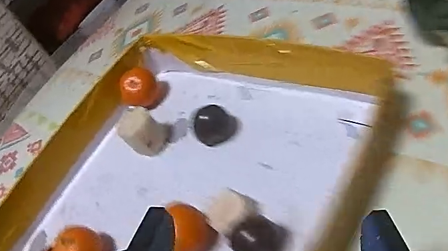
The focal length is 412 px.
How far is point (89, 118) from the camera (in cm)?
32.2
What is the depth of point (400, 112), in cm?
25.9
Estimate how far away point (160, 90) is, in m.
0.352
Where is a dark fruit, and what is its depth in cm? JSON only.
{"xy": [213, 124], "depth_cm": 27.6}
